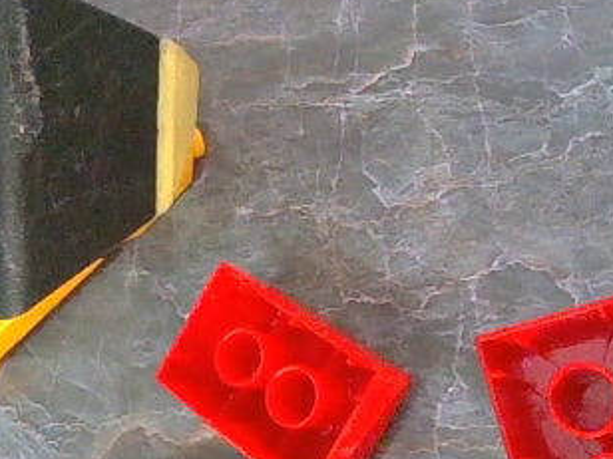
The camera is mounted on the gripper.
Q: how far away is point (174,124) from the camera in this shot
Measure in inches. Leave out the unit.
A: 6
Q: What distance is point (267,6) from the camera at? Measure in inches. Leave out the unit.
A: 9
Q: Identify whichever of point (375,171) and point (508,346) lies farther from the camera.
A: point (375,171)
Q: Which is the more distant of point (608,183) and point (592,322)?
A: point (608,183)
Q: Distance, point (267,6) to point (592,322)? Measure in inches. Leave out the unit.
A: 5
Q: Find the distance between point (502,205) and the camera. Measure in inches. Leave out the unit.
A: 7
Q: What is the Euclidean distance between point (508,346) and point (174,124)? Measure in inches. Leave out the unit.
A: 3
